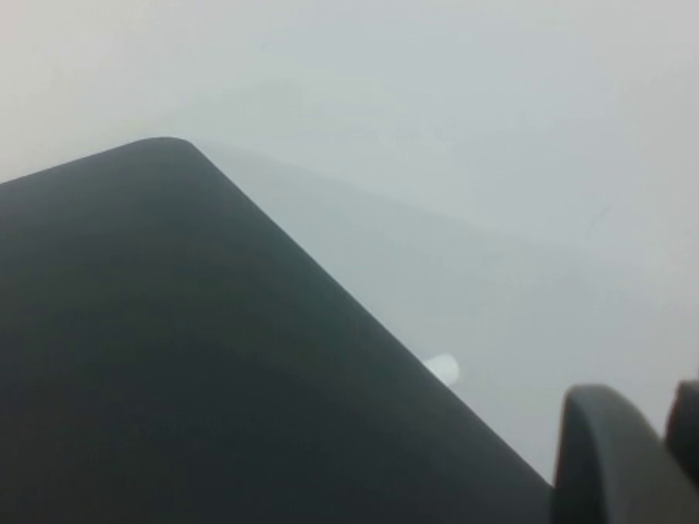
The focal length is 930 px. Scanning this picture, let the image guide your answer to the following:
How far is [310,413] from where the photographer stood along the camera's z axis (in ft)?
1.226

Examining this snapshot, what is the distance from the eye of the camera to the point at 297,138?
2.005 ft

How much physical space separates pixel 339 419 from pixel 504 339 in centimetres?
43.9

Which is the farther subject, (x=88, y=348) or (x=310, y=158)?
(x=310, y=158)

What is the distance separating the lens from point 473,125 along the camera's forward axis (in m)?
0.672

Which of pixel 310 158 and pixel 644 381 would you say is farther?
pixel 644 381

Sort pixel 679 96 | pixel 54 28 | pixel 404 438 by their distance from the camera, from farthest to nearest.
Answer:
pixel 679 96 > pixel 54 28 > pixel 404 438

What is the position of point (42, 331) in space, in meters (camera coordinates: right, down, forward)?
(-0.144, 0.033, 0.429)

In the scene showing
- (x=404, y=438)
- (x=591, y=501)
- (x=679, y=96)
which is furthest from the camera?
(x=679, y=96)

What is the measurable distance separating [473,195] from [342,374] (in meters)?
0.336

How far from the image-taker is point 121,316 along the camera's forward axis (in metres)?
0.437

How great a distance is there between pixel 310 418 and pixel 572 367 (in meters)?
0.517

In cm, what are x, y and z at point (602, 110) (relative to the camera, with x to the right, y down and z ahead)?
(18.9, -11.4, 72.0)

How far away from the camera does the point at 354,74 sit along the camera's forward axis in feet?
2.000

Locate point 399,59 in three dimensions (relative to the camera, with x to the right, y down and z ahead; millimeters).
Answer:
(33, -134, 620)

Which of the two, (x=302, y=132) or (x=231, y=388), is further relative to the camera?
(x=302, y=132)

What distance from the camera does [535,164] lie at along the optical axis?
0.714m

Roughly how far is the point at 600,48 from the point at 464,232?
0.533 feet

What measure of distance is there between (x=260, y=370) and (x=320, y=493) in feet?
0.258

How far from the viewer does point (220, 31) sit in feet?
1.821

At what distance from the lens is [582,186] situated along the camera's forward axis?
0.746 meters

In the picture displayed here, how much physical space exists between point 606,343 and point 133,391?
56.0 centimetres

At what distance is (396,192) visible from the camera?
0.668m
